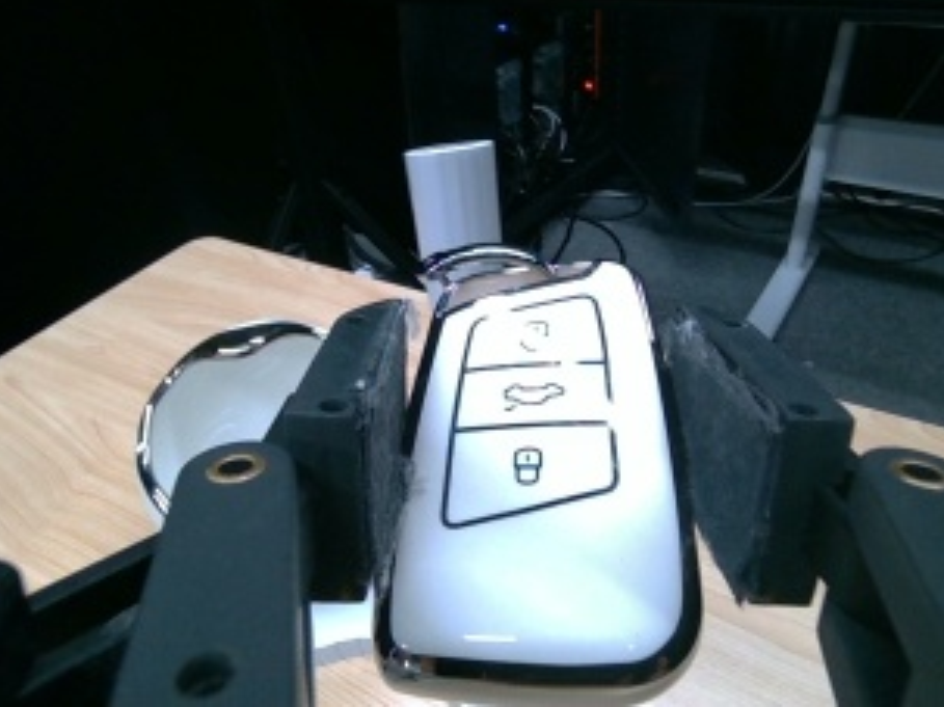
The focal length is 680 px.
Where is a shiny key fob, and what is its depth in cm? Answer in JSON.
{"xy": [540, 605], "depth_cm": 7.9}
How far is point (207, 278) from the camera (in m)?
0.637
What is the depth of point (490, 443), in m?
0.094
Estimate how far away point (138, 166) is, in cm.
122.6
